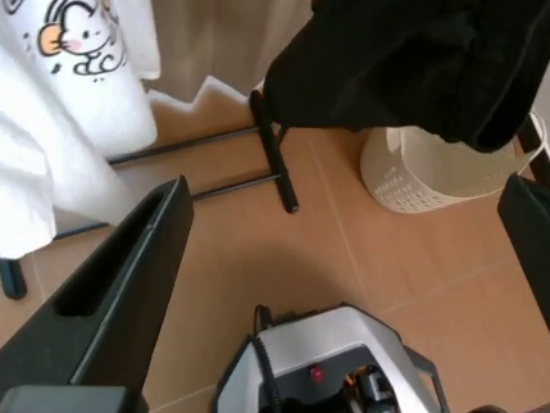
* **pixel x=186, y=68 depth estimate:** 1.08 metres
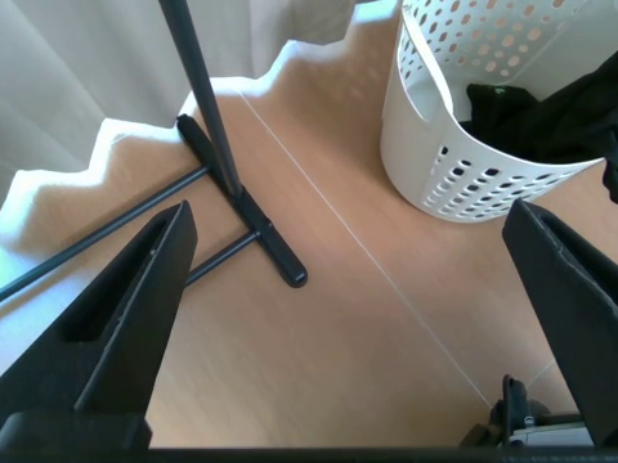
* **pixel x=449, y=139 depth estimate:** 0.51 metres
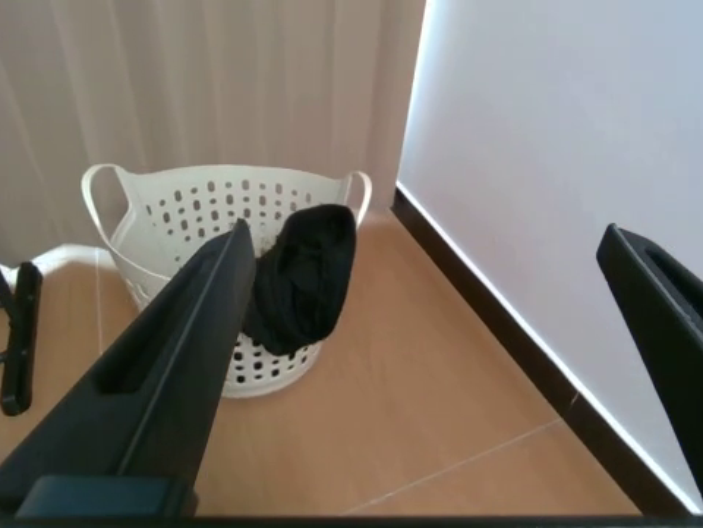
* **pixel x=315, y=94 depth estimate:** 1.16 metres
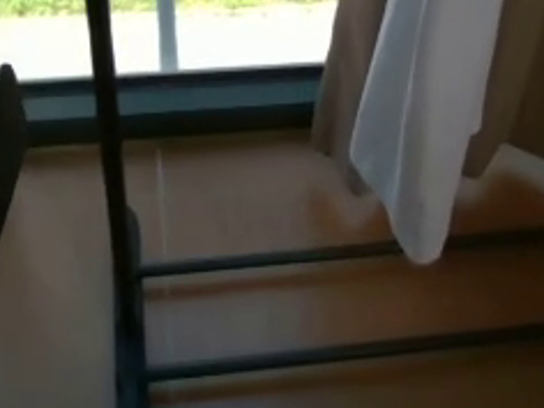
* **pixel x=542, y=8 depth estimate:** 0.96 metres
